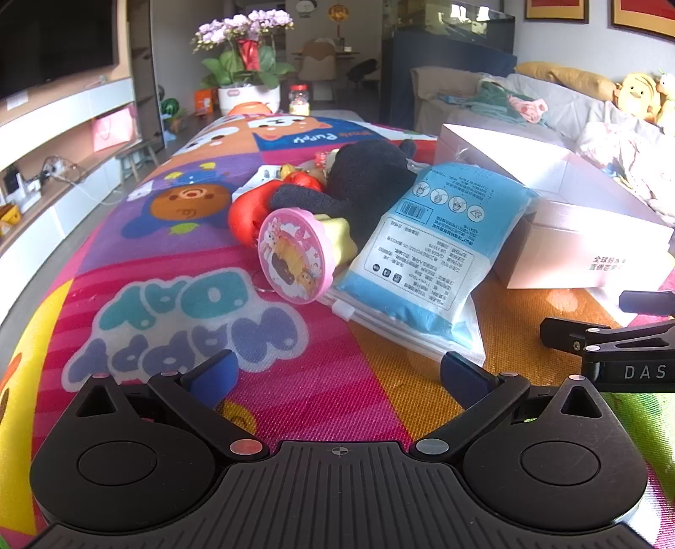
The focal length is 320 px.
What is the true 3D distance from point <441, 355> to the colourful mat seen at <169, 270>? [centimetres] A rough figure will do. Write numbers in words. nineteen centimetres
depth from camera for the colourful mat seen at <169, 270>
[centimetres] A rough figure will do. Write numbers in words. twenty-one centimetres
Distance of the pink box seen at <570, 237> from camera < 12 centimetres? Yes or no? no
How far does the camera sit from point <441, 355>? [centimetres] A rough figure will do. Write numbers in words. sixteen centimetres
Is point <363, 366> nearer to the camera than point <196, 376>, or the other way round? point <196, 376>
